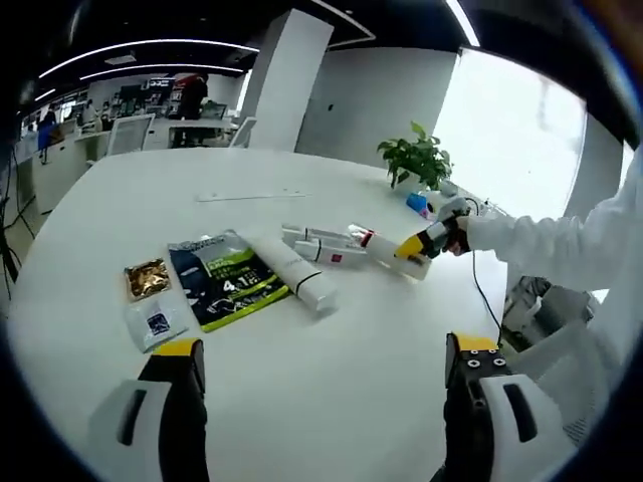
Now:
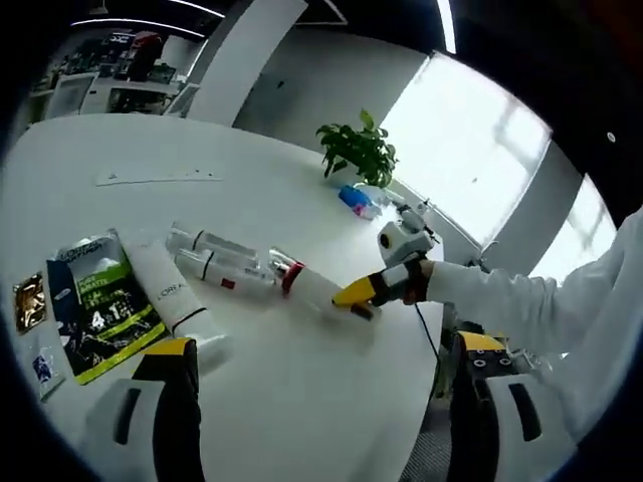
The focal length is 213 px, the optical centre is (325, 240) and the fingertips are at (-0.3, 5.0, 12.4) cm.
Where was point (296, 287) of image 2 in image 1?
[371, 250]
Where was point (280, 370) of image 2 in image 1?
[376, 315]
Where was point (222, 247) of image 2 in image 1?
[325, 236]
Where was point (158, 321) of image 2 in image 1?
[282, 285]
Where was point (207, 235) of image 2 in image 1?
[311, 230]
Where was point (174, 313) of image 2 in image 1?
[297, 277]
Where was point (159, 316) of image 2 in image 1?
[283, 281]
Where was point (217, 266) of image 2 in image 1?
[326, 247]
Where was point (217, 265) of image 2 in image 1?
[326, 246]
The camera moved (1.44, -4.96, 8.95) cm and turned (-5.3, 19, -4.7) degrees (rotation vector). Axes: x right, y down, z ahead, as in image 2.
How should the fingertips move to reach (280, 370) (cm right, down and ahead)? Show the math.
In image 1: (376, 315)
Lens distortion: too large to triangulate
Depth ≈ 18.3 cm
Right of the camera ≈ -4.5 cm
Down from the camera ≈ 13.0 cm
Offset = (right, down, depth) - fingertips = (-4.5, 13.0, 18.3) - (-0.3, 5.0, 12.4) = (-4.2, 8.0, 5.9) cm
Between the fingers? no
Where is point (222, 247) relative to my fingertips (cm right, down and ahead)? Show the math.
In image 1: (325, 236)
Lens distortion: small
Without the rotation = (325, 236) rotated by (5.3, -19, 4.7) degrees = (253, 212)
Parallax in y = 212 - 247 = -35 px
Pixels from centre = 212 - 240 = -28 px
Depth = (focal length * move down - pixels from centre * move ahead) / parallax = (213 * (-4.96) - (-28) * 8.95) / (-35) = (-1056.48 - (-250.6)) / (-35) = -805.88 / (-35) = 23.0 cm
Right of the camera ≈ -12.0 cm
Down from the camera ≈ 0.8 cm
Offset = (right, down, depth) - fingertips = (-12.0, 0.8, 23.0) - (-0.3, 5.0, 12.4) = (-11.7, -4.2, 10.6) cm
Between the fingers? no
